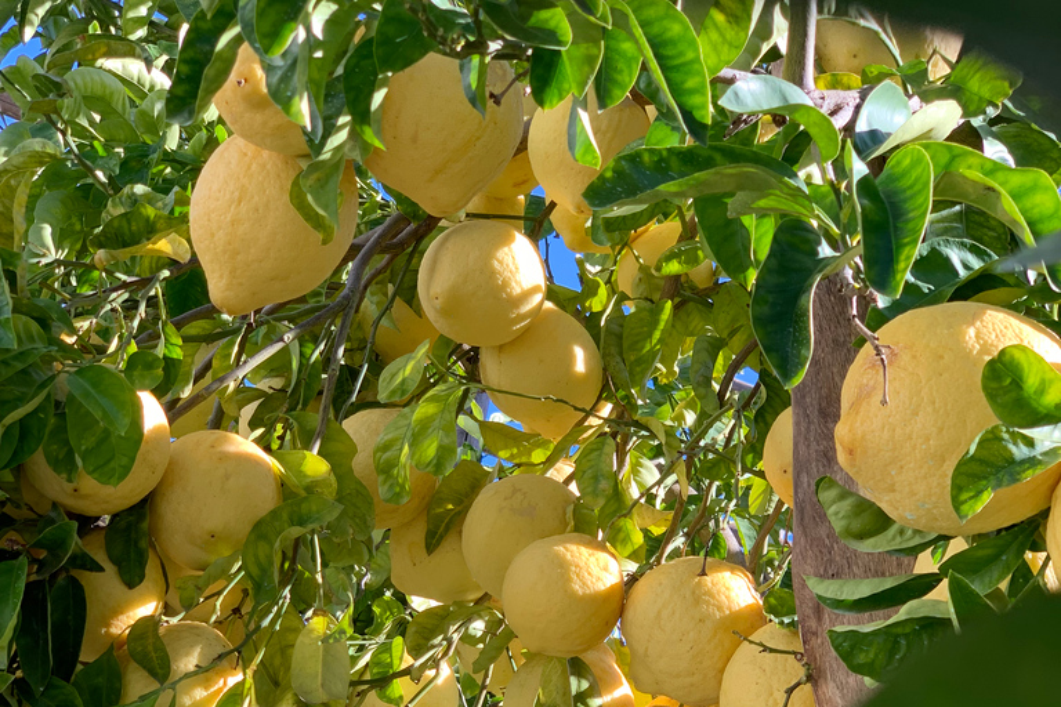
1. nearer the camera? the ripe lemon @ <261, 229> or the green leaf @ <688, 174>
The closer one is the green leaf.
2. From the camera, how far is the glossy green leaf @ <789, 297>?
Approximately 839 millimeters.
3. i need the depth for point <62, 591>
Somewhere near 1184 millimeters.
4. Which one's nearer, point <1014, 428> or point <213, 472>?
I'd say point <1014, 428>.
5. If you stretched a string from the ripe lemon @ <261, 229> straight to the green leaf @ <688, 174>, how long would it be?
I get 362 millimeters.
